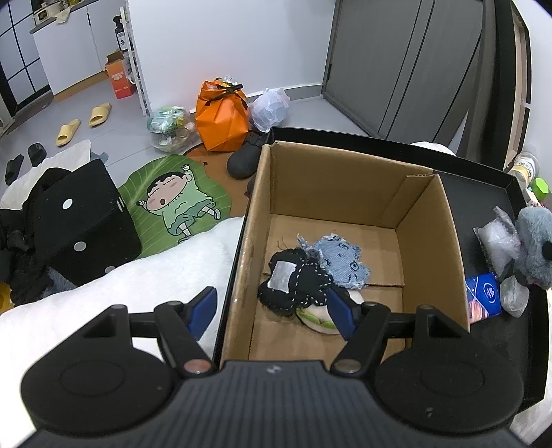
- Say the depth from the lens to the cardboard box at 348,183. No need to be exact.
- about 22 cm
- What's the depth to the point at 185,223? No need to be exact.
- about 79 cm
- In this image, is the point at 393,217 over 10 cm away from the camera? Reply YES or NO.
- YES
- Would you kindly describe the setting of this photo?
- It looks like an indoor room with a grey floor and various items scattered around.
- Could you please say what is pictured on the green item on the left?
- A dark-haired cartoon character
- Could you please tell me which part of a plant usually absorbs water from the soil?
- The roots
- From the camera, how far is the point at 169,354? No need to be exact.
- about 6 cm
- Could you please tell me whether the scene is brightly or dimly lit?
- Brightly lit
